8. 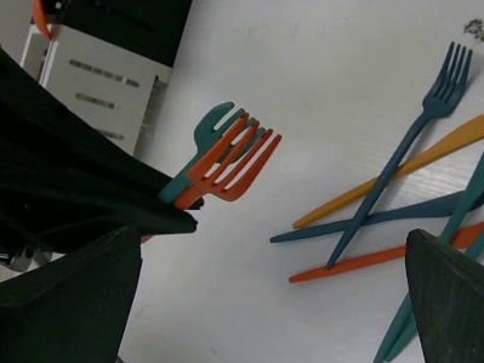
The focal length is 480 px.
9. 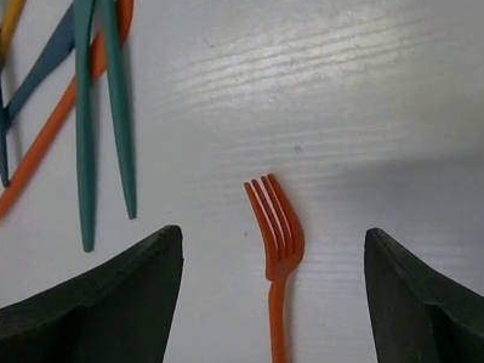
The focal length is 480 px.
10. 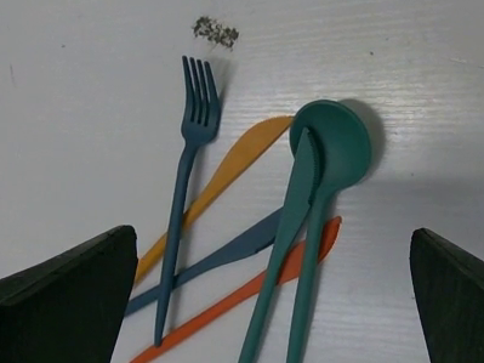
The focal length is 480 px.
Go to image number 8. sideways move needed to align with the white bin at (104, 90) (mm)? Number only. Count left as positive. 196
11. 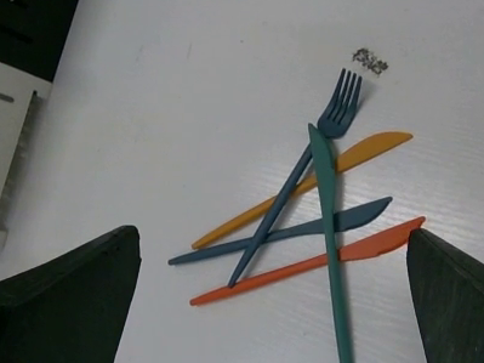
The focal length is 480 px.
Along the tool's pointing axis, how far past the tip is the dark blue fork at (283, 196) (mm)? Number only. 128
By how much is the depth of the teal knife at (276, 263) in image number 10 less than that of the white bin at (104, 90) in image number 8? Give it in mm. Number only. 261
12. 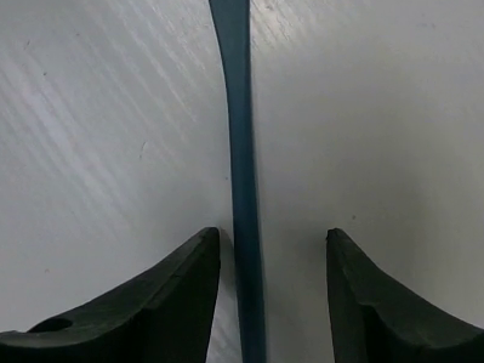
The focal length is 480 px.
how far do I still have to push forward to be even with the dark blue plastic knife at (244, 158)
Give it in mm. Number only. 16
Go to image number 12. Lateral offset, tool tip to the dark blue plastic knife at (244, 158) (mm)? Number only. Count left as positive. 8
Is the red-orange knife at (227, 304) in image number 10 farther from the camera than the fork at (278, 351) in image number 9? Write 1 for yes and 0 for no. 1
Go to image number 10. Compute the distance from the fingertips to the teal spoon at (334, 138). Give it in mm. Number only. 86
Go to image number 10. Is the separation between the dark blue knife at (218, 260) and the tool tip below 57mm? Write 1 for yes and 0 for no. 0
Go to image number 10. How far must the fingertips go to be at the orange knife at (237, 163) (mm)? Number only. 115
